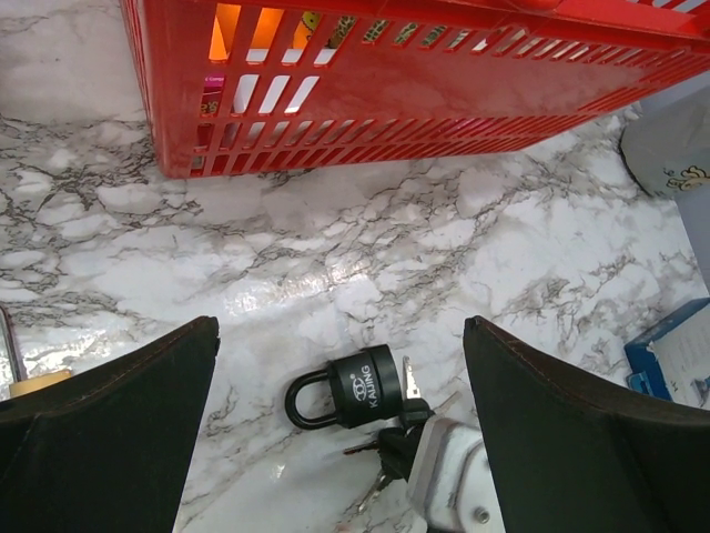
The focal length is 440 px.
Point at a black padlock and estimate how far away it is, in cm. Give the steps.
Position in the image: (363, 378)
Edge pixels: (286, 406), (398, 378)
Apparent size = sqrt((398 - 286)^2 + (406 - 378)^2) = 115 px
Real size: about 8.7 cm
Distance from the camera = focal length * real size / apparent size = 440 * 8.7 / 115 = 33.3 cm
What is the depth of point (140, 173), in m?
0.31
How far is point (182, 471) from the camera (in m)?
0.12
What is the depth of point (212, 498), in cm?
28.9
